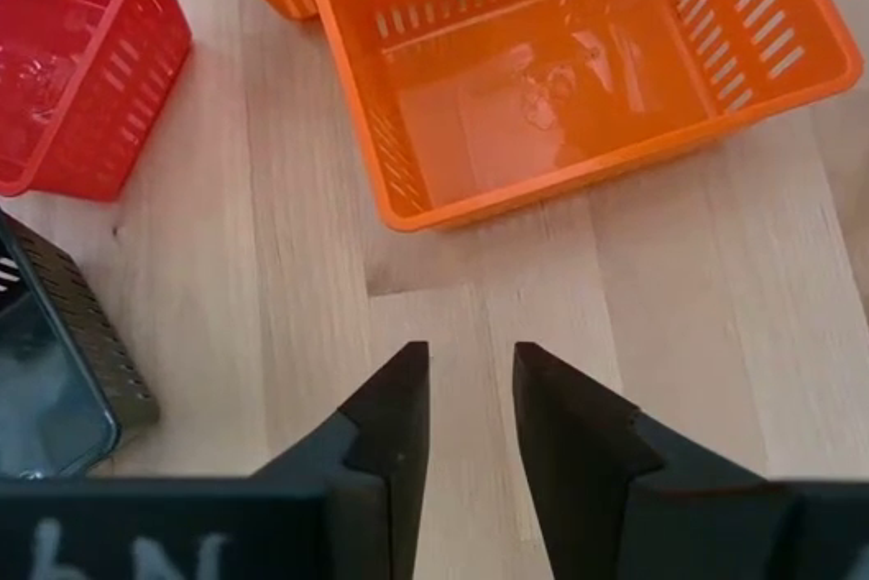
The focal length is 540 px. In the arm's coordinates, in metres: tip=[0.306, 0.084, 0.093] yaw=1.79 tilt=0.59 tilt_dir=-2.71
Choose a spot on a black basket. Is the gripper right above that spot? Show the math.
Black basket: at (27, 398)
Where the gripper would land: (489, 389)
Error right in the image: about -0.194 m
Error up in the image: about -0.005 m
Image right, in the arm's axes = (cos(yaw), sin(yaw)) = (cos(1.79), sin(1.79)) = (-0.217, 0.976)
Image up, in the arm's axes = (-sin(yaw), cos(yaw)) = (-0.976, -0.217)
Move = error right * image right + error up * image up = -0.194 * (-0.217, 0.976) + (-0.005) * (-0.976, -0.217) = (0.047, -0.188) m
Target = tip + move = (0.306, 0.084) + (0.047, -0.188) = (0.353, -0.104) m
Distance to move = sqrt(0.047^2 + (-0.188)^2) = 0.194 m
Lined up (within 0.02 m)? 0.194 >= 0.02, so no
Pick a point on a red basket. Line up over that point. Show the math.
Red basket: at (41, 68)
Where the gripper would land: (489, 389)
Error right in the image: about -0.202 m
Error up in the image: about 0.144 m
Image right, in the arm's axes = (cos(yaw), sin(yaw)) = (cos(1.79), sin(1.79)) = (-0.217, 0.976)
Image up, in the arm's axes = (-sin(yaw), cos(yaw)) = (-0.976, -0.217)
Move = error right * image right + error up * image up = -0.202 * (-0.217, 0.976) + 0.144 * (-0.976, -0.217) = (-0.097, -0.228) m
Target = tip + move = (0.306, 0.084) + (-0.097, -0.228) = (0.209, -0.144) m
Distance to move = sqrt((-0.097)^2 + (-0.228)^2) = 0.248 m
Already lined up (within 0.02 m)? 0.248 >= 0.02, so no
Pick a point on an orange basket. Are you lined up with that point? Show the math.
Orange basket: at (528, 89)
Where the gripper would land: (489, 389)
Error right in the image: about 0.018 m
Error up in the image: about 0.122 m
Image right, in the arm's axes = (cos(yaw), sin(yaw)) = (cos(1.79), sin(1.79)) = (-0.217, 0.976)
Image up, in the arm's axes = (-sin(yaw), cos(yaw)) = (-0.976, -0.217)
Move = error right * image right + error up * image up = 0.018 * (-0.217, 0.976) + 0.122 * (-0.976, -0.217) = (-0.123, -0.009) m
Target = tip + move = (0.306, 0.084) + (-0.123, -0.009) = (0.183, 0.075) m
Distance to move = sqrt((-0.123)^2 + (-0.009)^2) = 0.123 m
Lined up (within 0.02 m)? 0.123 >= 0.02, so no
